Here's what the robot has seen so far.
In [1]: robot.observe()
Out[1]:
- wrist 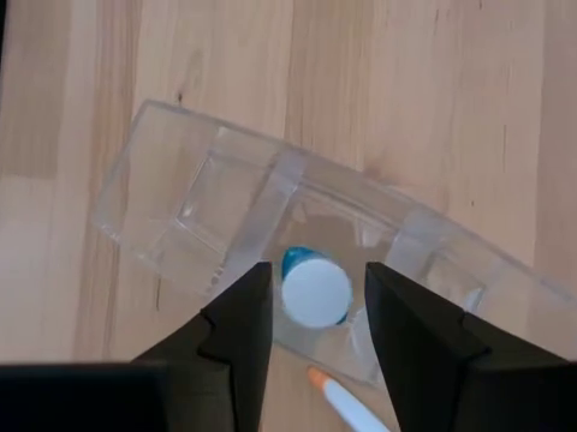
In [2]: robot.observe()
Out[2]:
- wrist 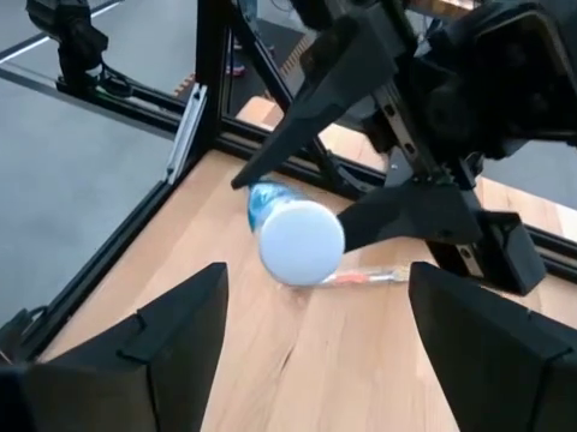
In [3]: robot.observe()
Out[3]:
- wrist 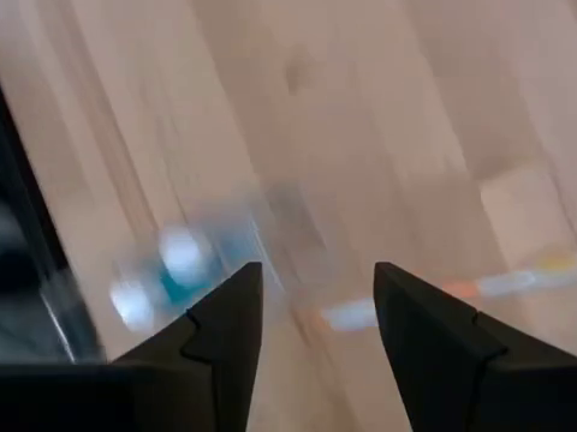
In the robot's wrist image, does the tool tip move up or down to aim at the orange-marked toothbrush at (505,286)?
down
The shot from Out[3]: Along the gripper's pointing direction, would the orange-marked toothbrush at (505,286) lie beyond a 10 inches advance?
no
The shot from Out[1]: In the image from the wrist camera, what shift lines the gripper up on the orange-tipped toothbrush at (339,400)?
right by 0.7 inches, down by 4.6 inches
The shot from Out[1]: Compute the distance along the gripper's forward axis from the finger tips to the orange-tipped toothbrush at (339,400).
2.7 inches
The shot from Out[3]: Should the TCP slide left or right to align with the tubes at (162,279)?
left
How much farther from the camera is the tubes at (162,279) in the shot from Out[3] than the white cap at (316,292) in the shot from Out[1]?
8.6 inches
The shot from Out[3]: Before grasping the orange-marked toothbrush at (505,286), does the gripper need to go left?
no
